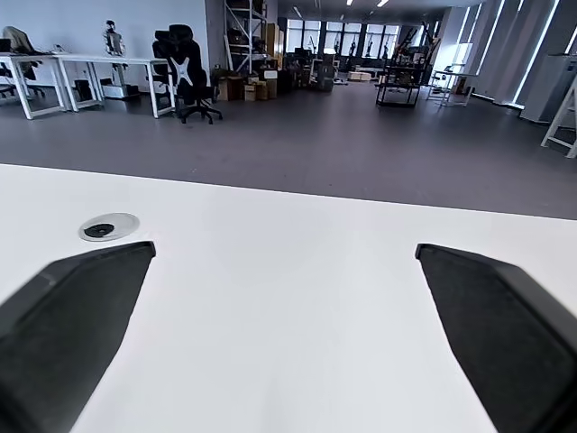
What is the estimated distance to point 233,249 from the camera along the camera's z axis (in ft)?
0.956

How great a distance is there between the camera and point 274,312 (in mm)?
228

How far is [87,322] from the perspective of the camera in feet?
0.217

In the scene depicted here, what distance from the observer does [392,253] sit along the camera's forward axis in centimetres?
29.8

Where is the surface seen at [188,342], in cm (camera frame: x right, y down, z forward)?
(-7.3, 8.2, 20.2)

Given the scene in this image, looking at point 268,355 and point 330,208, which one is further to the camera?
point 330,208

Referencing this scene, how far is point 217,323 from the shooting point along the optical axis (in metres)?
0.217

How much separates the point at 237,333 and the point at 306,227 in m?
0.158

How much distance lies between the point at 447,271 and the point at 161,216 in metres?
0.323

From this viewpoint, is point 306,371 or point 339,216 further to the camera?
point 339,216

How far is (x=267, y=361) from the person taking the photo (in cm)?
19.4

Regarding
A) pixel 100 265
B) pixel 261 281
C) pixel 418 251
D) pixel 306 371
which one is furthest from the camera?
pixel 261 281

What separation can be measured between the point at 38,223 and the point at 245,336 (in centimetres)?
28.8

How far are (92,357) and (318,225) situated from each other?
0.284m

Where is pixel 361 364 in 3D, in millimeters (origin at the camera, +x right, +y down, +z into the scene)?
(52, 96, 196)

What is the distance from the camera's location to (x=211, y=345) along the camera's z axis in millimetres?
201

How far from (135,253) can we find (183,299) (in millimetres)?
157

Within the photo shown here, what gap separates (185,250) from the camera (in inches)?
11.25

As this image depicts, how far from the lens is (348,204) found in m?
0.385

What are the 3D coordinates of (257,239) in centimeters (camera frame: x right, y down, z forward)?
(-3.5, 1.0, 30.7)

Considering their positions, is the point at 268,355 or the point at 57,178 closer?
the point at 268,355

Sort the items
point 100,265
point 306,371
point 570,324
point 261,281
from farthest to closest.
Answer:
point 261,281 > point 306,371 > point 100,265 > point 570,324

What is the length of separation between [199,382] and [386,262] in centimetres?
20.4
